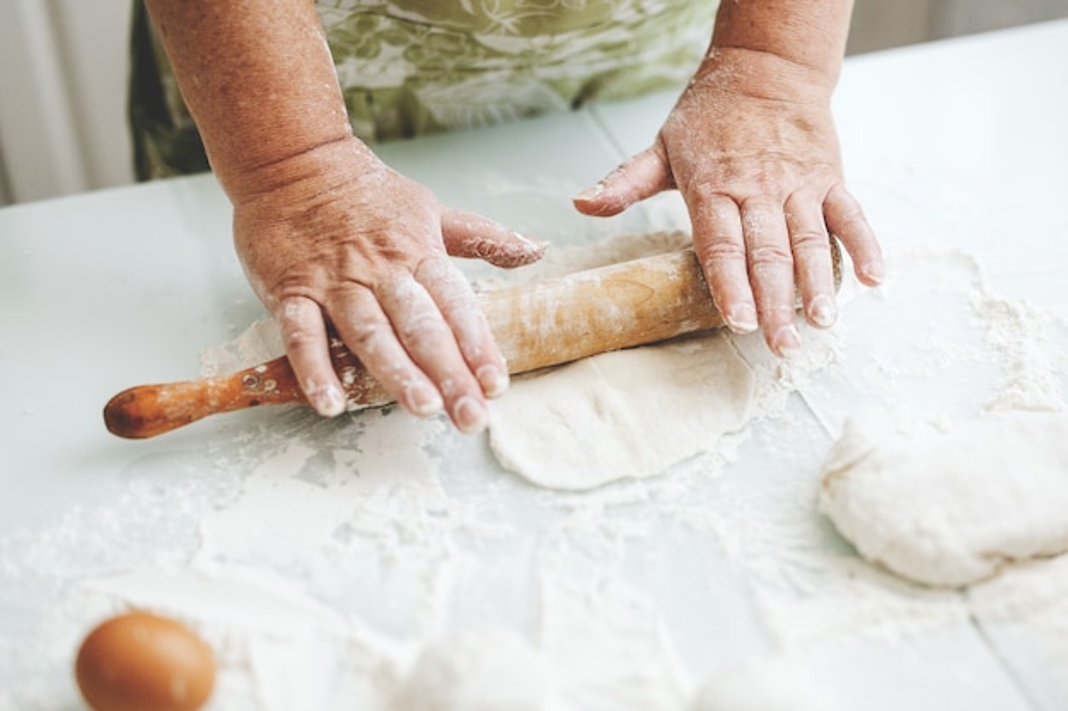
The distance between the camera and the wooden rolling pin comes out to seventy-nine centimetres.
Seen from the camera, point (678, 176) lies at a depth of eighty-six centimetres.
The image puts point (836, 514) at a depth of seventy-two centimetres.
